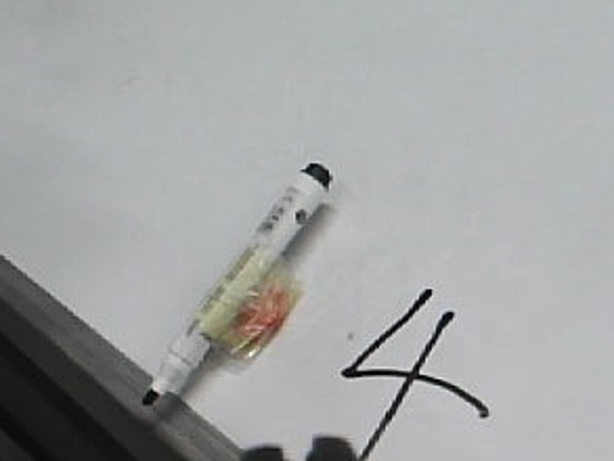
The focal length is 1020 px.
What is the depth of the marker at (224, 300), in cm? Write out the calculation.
Real span: about 13.1 cm
Edges: (147, 403), (325, 167)
Span in pixels = sqrt((325 - 147)^2 + (403 - 167)^2) = 296 px
Depth = focal length * real span / span in pixels = 1020 * 13.1 / 296 = 45.1 cm
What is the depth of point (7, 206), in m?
0.621
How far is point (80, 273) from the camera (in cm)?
55.0
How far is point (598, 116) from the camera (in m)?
0.422
